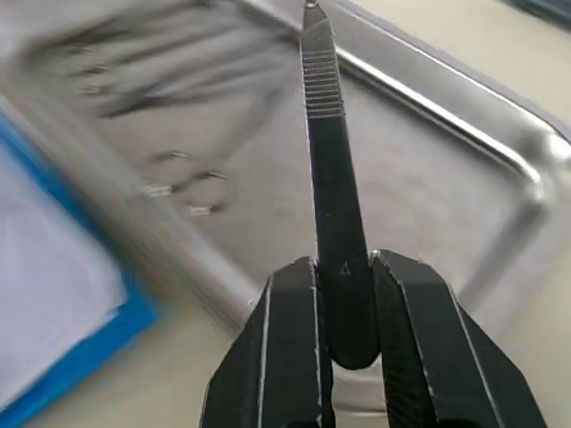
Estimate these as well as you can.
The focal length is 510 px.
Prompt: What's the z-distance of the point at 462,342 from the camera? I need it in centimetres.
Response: Depth: 6.6 cm.

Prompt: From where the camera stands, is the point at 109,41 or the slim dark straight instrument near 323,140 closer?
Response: The nearer one is the slim dark straight instrument near 323,140.

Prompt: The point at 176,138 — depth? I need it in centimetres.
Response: Estimated at 27.1 cm.

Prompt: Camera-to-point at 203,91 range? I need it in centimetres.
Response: Maybe 30.1 cm.

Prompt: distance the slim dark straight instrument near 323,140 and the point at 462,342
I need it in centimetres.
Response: The distance is about 6.3 cm.

